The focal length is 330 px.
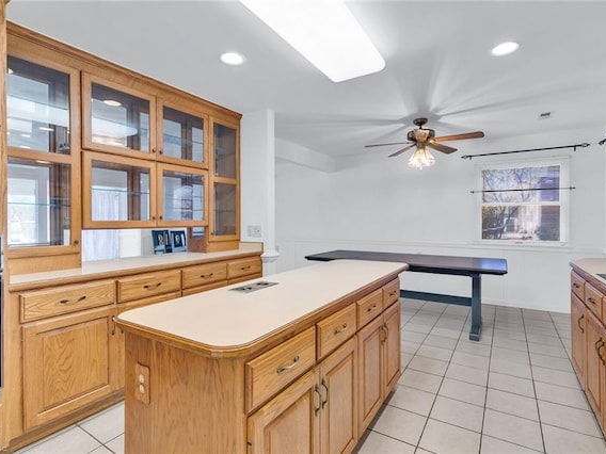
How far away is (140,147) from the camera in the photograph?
2727 millimetres

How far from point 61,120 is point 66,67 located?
0.36 metres

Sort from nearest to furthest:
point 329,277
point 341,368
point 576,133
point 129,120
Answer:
point 341,368, point 329,277, point 129,120, point 576,133

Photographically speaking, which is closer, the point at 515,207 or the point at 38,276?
the point at 38,276

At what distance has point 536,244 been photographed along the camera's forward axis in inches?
171

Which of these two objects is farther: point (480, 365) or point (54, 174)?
point (480, 365)

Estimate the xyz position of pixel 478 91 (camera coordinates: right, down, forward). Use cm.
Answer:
(155, -120, 282)

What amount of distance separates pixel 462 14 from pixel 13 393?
3237 millimetres

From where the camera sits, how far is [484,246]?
4.63 metres

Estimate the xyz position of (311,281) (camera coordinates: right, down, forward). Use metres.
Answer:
(0.05, 0.32, 1.88)

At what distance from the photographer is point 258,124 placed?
3479mm

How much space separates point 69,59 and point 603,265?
4075mm

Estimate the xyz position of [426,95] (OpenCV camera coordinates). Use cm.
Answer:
(112, -119, 291)

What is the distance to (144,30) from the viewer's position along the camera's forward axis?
2006 millimetres

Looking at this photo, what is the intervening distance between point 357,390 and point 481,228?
154 inches

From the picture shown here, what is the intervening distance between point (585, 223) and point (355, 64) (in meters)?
3.88

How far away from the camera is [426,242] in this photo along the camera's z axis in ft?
16.8

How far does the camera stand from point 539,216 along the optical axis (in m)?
4.37

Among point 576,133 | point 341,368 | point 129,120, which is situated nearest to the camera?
point 341,368

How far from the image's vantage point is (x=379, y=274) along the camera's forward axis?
2.06 meters

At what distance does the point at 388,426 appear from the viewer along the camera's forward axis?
1.99 m

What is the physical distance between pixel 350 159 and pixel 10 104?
462cm

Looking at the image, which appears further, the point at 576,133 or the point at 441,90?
the point at 576,133
